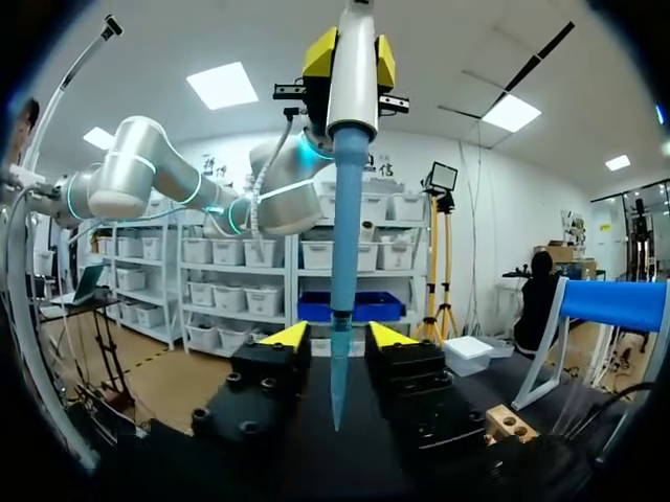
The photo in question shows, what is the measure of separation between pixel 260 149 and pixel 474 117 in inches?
102.77

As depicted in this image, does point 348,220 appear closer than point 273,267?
Yes

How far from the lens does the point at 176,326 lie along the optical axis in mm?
1908

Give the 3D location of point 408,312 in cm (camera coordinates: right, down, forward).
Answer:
(63.3, 62.2, 187.8)

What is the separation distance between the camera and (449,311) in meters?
1.820

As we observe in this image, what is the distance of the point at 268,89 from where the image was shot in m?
1.690

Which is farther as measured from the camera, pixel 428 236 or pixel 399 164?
pixel 399 164

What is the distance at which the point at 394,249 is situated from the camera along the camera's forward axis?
177.7 cm

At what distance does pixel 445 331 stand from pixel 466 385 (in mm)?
1634

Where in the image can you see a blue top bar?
(618, 303)

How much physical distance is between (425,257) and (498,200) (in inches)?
59.40

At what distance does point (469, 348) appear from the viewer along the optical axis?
1.532 feet

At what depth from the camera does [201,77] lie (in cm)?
126.7

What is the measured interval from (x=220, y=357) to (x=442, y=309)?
2.237 meters

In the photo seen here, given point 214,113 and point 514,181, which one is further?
point 514,181

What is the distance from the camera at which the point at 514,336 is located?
112.7cm

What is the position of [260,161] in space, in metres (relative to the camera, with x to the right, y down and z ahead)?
(-0.134, -0.140, 0.340)

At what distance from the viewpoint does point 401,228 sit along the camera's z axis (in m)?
2.097
